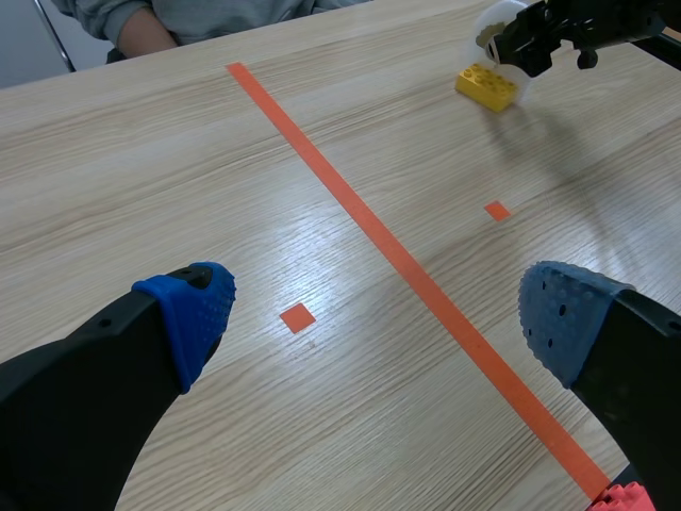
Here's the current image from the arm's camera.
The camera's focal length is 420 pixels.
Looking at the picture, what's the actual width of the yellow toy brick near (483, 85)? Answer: 3.9 centimeters
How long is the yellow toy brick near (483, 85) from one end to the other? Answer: 6.8 centimeters
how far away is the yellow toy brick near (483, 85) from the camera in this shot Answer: 48.1 centimeters
